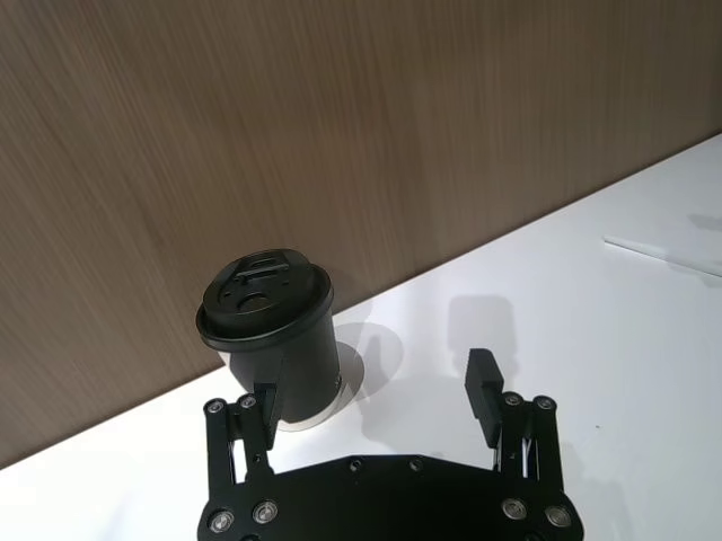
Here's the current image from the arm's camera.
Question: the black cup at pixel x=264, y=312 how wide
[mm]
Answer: 114mm

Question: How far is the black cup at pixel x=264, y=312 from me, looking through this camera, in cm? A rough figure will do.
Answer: 26cm

